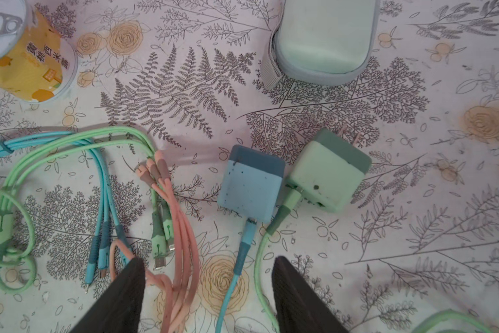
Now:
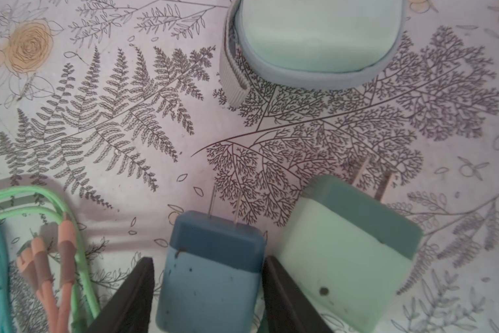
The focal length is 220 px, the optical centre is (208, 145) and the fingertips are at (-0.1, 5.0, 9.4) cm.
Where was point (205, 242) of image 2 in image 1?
[250, 158]
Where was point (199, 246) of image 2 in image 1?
[248, 160]
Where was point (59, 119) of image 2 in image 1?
[145, 87]
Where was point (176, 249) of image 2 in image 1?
[234, 160]
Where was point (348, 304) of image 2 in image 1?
[328, 194]
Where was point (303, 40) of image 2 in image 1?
[315, 52]
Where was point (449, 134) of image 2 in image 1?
[396, 119]
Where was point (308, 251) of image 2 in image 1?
[309, 167]
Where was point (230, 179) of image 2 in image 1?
[260, 135]
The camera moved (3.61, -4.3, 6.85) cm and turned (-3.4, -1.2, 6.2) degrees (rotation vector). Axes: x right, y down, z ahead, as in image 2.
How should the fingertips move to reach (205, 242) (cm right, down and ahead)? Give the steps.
In image 1: (250, 158)
Lens distortion: small
With the camera's turn undone = (250, 158) rotated by (3.4, 1.2, -6.2) degrees = (255, 140)
Parallax in y = 140 - 242 = -102 px
Pixels from centre = 140 - 145 = -5 px
Depth = (focal length * move down - pixels from centre * move ahead) / parallax = (220 * (-4.3) - (-5) * 6.85) / (-102) = (-946 - (-34.25)) / (-102) = -911.75 / (-102) = 8.9 cm
Right of the camera ≈ -0.1 cm
Down from the camera ≈ 3.7 cm
From the fingertips = (right, down, depth) - fingertips = (-0.1, 3.7, 8.9) - (-0.1, 5.0, 9.4) = (0.0, -1.3, -0.5) cm
Between the fingers? maybe
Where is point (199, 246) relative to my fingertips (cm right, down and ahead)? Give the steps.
In image 1: (248, 160)
Lens distortion: small
With the camera's turn undone = (248, 160) rotated by (3.4, 1.2, -6.2) degrees = (253, 142)
Parallax in y = 142 - 246 = -104 px
Pixels from centre = 142 - 145 = -3 px
Depth = (focal length * move down - pixels from centre * move ahead) / parallax = (220 * (-4.3) - (-3) * 6.85) / (-104) = (-946 - (-20.55)) / (-104) = -925.45 / (-104) = 8.9 cm
Right of the camera ≈ -0.4 cm
Down from the camera ≈ 3.8 cm
From the fingertips = (right, down, depth) - fingertips = (-0.4, 3.8, 8.9) - (-0.1, 5.0, 9.4) = (-0.3, -1.2, -0.5) cm
Between the fingers? maybe
